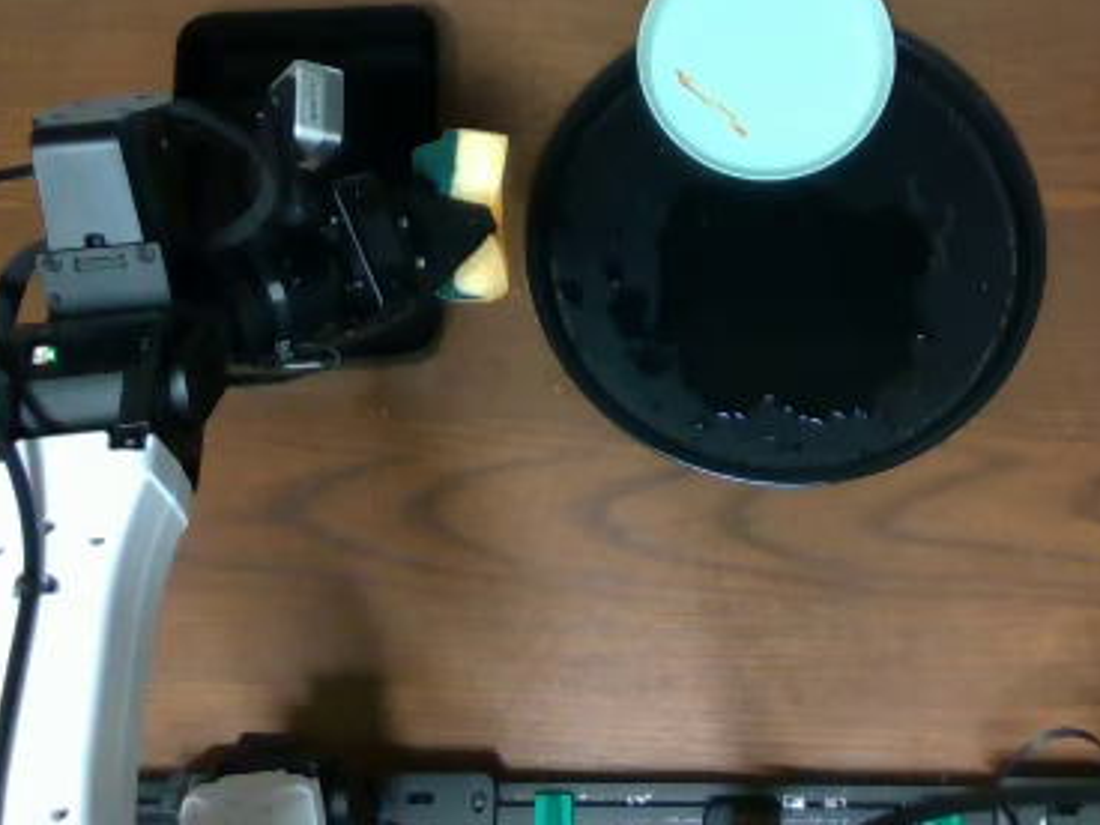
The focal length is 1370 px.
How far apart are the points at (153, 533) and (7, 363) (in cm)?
8.7
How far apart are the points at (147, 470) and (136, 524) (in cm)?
2.0
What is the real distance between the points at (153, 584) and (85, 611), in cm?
4.5
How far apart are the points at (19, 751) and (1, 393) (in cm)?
13.8
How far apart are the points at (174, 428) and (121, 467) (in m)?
0.039
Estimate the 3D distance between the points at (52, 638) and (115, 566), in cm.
3.1
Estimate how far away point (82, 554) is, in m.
0.470
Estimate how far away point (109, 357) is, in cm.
51.4
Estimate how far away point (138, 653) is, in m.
0.485
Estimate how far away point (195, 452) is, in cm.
54.6
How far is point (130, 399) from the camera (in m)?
0.503
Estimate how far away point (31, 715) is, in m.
0.437
